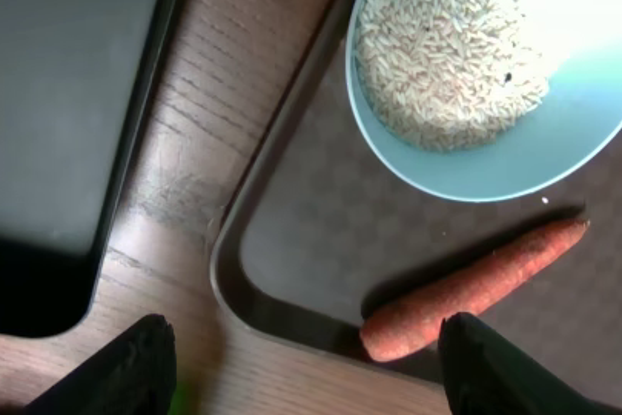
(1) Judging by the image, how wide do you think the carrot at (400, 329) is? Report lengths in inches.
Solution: 0.9in
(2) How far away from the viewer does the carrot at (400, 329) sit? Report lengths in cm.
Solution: 25.4cm
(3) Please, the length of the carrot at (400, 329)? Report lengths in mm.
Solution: 127mm
